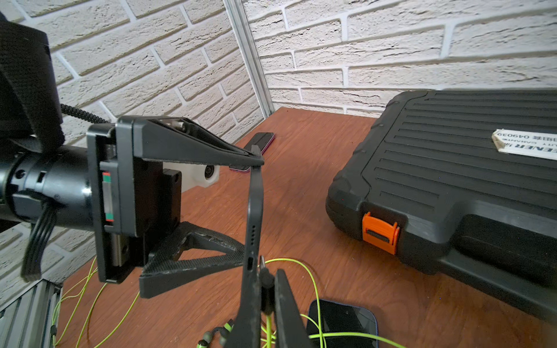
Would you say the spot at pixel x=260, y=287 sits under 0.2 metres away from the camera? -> yes
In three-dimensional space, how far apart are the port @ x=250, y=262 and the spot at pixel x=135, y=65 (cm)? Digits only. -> 53.1
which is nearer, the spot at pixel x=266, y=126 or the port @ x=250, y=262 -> port @ x=250, y=262
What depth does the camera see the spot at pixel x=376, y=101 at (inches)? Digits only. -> 17.5
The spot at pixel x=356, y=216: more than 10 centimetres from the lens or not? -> yes
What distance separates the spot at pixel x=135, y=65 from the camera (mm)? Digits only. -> 453
